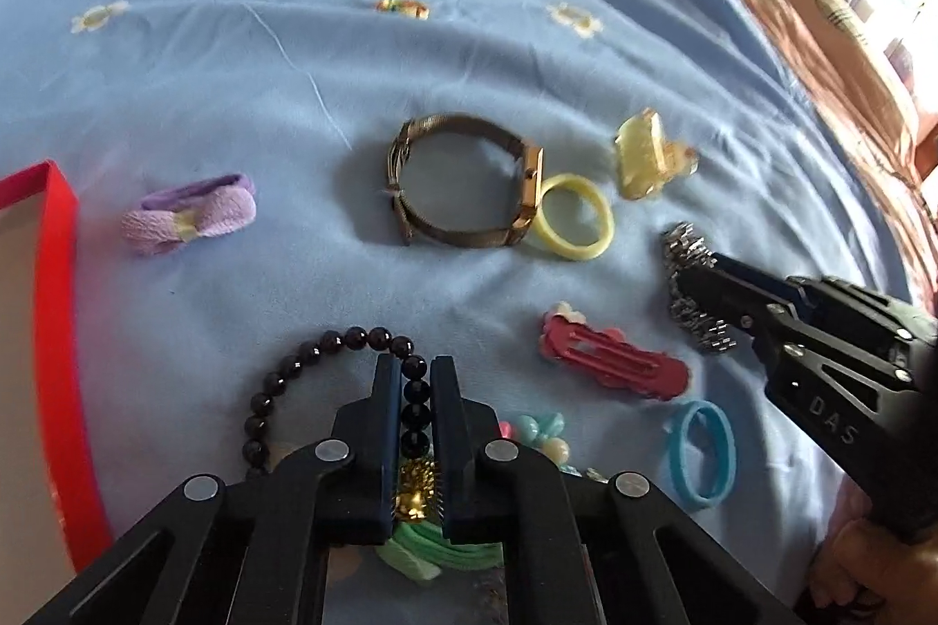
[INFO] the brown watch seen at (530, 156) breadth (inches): 2
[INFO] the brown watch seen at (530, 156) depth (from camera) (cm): 15
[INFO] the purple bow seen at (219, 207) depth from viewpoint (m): 0.12
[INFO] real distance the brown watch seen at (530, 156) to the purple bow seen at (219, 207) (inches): 4
